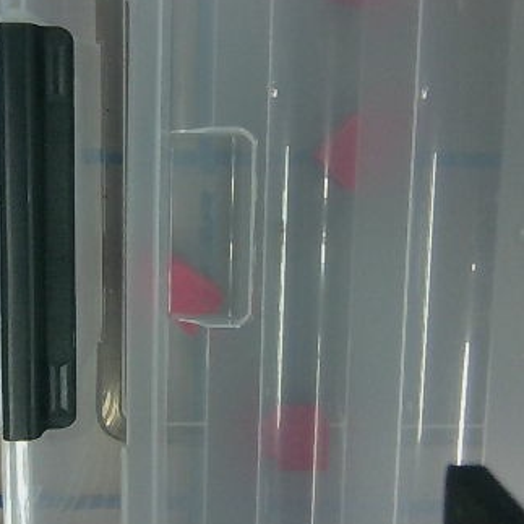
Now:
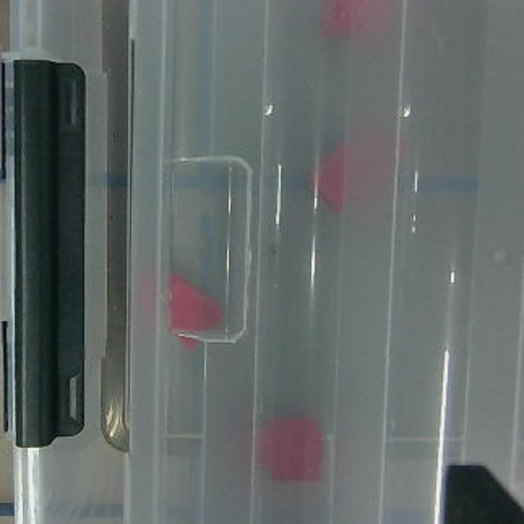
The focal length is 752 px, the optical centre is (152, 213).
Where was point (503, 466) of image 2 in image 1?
[523, 456]
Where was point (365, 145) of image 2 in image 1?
[378, 113]
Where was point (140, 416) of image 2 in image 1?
[137, 404]
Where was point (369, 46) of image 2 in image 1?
[382, 5]
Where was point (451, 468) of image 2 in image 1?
on the gripper
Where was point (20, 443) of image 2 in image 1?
[7, 436]
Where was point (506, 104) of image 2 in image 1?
out of view
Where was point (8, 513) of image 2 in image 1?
out of view
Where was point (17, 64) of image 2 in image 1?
out of view
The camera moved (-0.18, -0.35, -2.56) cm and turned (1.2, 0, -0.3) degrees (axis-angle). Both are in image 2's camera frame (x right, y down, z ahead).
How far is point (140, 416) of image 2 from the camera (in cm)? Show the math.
In image 1: (137, 404)
Lens distortion: small
Corrected for the turn = (137, 404) rotated by (-1.2, 0, 0.3) degrees = (136, 421)
Shift in y = 421 - 416 = 5 px, too small to triangulate
Estimated depth ≈ 34.1 cm
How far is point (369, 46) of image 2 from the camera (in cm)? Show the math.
In image 1: (382, 5)
Lens distortion: small
Corrected for the turn = (382, 5) rotated by (-1.2, 0, 0.3) degrees = (382, 23)
Shift in y = 23 - 46 = -23 px
Pixels from centre = 23 - 213 = -190 px
Depth = (focal length · move down - pixels from centre · move ahead) / shift = (752 · (-0.35) - (-190) · (-2.56)) / (-23) = (-263.2 - 486.4) / (-23) = -749.6 / (-23) = 32.6 cm
